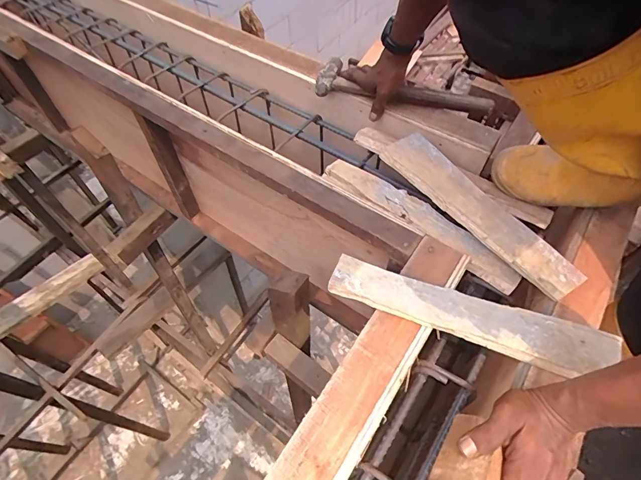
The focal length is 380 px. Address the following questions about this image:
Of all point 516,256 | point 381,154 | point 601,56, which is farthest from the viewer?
point 381,154

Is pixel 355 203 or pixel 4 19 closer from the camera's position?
pixel 355 203

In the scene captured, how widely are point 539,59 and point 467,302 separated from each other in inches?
10.86

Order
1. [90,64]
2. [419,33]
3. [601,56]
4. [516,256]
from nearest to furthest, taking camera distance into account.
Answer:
[601,56], [516,256], [419,33], [90,64]

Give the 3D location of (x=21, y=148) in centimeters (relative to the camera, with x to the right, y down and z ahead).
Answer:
(-98.6, -30.3, 126.3)

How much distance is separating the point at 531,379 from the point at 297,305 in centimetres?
38.9

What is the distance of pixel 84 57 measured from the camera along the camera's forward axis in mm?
851

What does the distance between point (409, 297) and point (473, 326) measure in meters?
0.082

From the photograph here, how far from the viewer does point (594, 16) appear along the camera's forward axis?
336mm

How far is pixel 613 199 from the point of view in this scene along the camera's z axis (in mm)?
539

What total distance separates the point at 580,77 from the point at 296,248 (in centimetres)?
56.6

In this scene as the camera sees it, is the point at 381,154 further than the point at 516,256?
Yes

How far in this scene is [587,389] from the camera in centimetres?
35.4

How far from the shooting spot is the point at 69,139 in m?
1.233

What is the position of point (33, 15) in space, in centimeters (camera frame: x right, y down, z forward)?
(-84.1, -65.7, 112.1)

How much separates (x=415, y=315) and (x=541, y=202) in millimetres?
291

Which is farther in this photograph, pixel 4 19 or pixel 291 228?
pixel 4 19

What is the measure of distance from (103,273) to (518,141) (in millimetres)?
2292

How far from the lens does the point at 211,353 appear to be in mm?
1898

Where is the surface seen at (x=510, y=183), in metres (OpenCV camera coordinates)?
(0.296, -0.089, 0.595)

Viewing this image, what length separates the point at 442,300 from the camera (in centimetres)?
48.1

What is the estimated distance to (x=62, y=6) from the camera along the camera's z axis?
1.029 m

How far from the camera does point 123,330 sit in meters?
1.986
